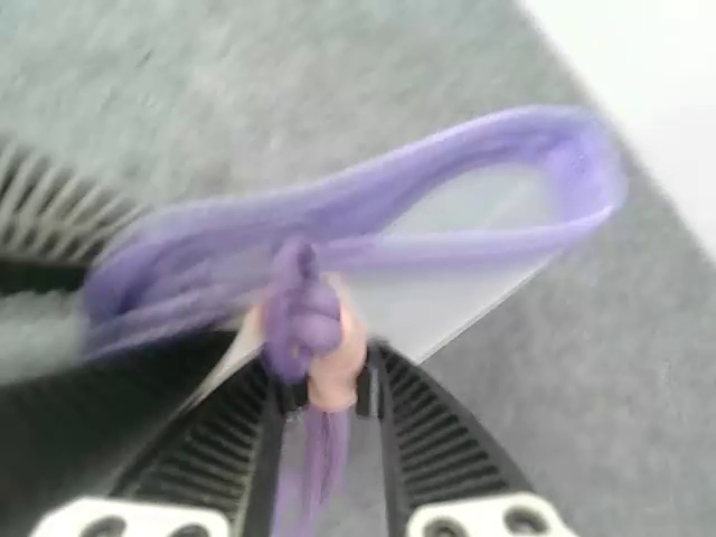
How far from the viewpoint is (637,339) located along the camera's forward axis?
0.38 m

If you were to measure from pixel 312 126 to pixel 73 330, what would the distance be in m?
0.19

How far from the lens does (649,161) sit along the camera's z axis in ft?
1.33

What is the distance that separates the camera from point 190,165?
311 mm

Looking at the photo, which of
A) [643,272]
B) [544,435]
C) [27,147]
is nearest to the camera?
[27,147]

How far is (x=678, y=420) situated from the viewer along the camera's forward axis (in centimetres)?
36.9

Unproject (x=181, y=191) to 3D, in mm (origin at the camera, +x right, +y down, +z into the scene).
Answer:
(-112, -47, 305)

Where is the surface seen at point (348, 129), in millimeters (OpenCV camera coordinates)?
(-14, -97, 350)

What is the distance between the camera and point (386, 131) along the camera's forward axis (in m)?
0.36

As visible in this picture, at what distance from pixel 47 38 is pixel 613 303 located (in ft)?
1.37

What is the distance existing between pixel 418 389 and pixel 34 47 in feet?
1.07

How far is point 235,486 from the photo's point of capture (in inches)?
3.25

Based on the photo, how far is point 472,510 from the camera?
0.255ft

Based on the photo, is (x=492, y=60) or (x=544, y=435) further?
(x=492, y=60)

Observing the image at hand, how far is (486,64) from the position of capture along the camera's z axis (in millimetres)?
400

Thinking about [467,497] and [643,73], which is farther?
[643,73]

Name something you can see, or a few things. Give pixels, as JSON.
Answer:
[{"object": "pouch", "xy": [448, 269]}]

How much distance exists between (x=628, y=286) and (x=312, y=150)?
0.26 metres
